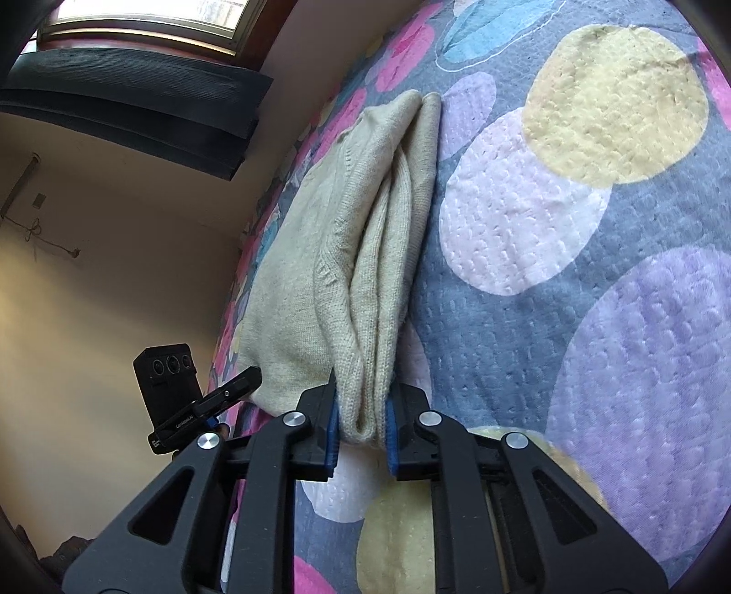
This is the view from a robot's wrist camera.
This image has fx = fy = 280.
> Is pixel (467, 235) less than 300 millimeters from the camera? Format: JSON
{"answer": true}
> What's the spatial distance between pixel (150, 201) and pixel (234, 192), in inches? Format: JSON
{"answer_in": 22.7}
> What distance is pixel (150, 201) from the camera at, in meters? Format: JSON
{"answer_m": 1.054}
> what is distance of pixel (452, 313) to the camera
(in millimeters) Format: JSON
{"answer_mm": 107}
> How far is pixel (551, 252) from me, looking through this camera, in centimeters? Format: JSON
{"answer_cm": 7.6}
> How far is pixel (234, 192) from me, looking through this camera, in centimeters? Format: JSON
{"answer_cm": 97.3}
